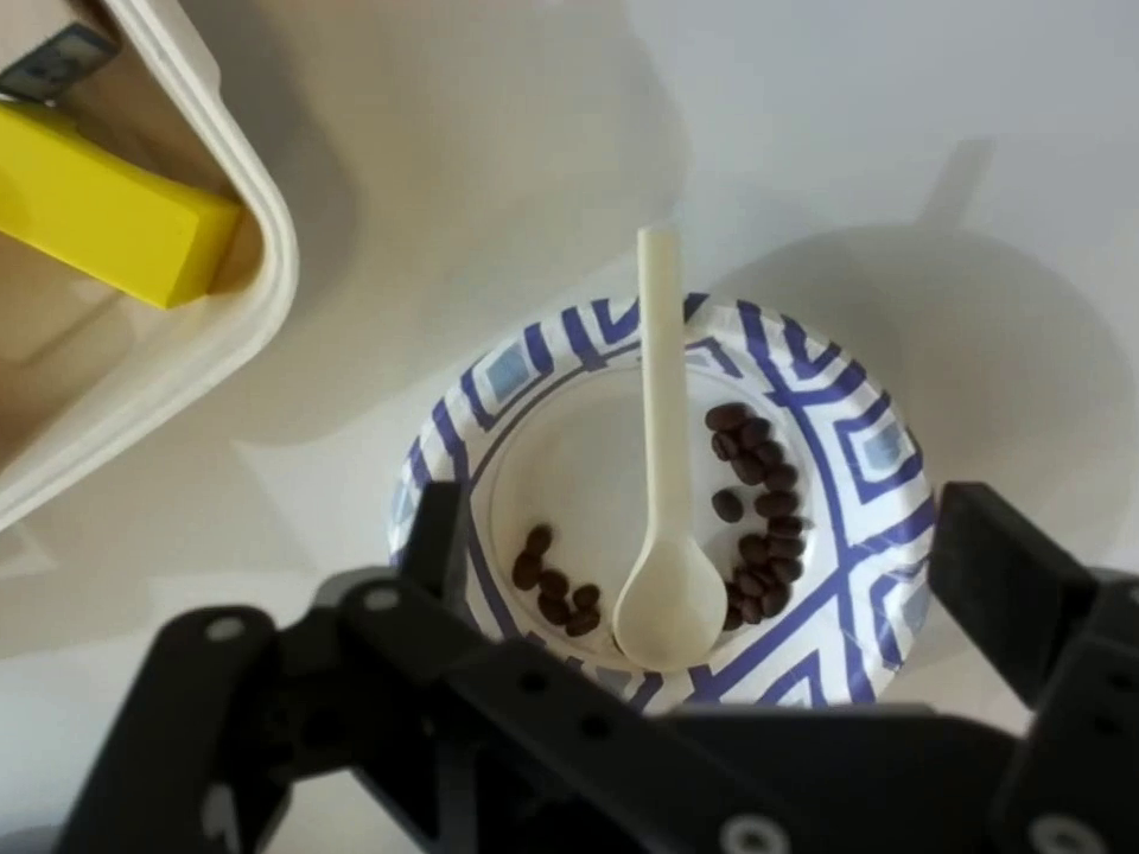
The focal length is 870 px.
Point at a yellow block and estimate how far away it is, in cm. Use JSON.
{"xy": [88, 208], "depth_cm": 22.4}
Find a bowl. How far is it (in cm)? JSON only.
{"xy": [877, 446], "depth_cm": 23.0}
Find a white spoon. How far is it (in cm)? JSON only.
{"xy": [665, 461], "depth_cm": 24.1}
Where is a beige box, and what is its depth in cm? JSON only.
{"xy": [272, 225], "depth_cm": 21.8}
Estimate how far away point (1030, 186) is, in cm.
24.2
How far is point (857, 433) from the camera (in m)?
0.232
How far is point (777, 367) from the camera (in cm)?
23.0
